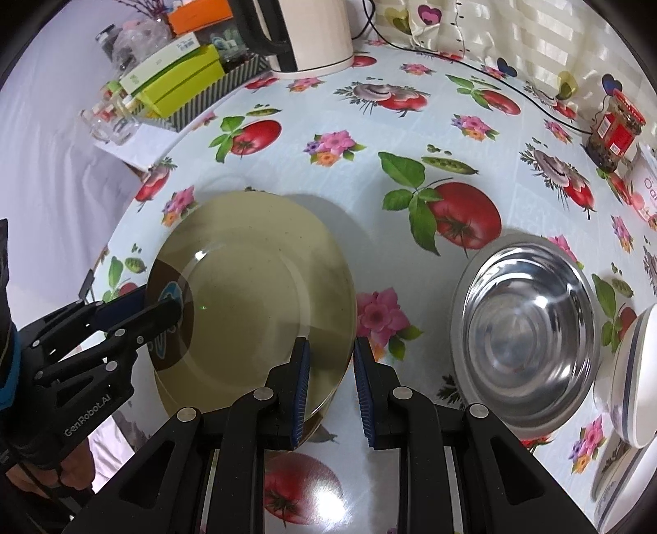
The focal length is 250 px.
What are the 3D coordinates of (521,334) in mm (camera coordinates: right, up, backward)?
(143, -40, -143)

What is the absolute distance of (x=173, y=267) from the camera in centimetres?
15.6

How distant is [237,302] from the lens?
15.3cm

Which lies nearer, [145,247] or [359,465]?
[359,465]

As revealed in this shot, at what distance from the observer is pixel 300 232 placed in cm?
15.2

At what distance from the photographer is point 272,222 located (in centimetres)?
15.5

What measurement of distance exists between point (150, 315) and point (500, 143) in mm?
358

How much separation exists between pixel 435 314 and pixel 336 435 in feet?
0.35

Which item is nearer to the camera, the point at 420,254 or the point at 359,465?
the point at 359,465

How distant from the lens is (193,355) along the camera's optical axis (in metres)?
0.14

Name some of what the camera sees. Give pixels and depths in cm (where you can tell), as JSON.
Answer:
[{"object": "white bowl", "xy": [635, 370]}, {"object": "steel bowl", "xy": [526, 329], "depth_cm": 14.3}]

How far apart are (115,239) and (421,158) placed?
39.3 centimetres

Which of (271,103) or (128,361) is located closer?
(128,361)

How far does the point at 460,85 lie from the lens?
25.4cm

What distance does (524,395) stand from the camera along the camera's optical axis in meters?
0.13

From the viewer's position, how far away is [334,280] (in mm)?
143

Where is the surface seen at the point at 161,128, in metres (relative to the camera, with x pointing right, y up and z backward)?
(-0.320, 0.292, -0.344)

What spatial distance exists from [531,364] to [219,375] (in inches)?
8.51
